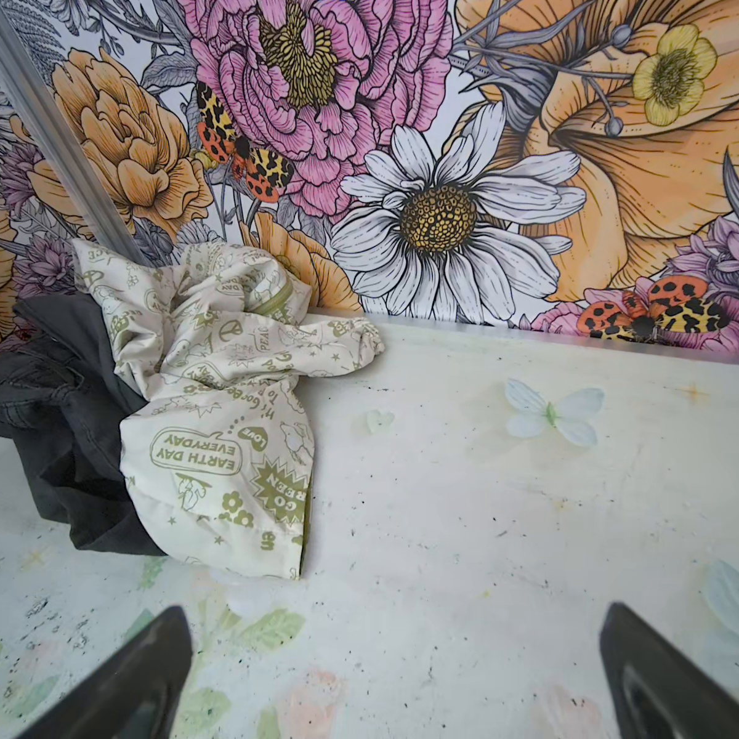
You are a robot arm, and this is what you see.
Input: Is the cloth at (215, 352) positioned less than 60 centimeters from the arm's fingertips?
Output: yes
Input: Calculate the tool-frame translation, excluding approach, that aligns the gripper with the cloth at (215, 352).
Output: left: 19.8 centimeters, down: 8.8 centimeters
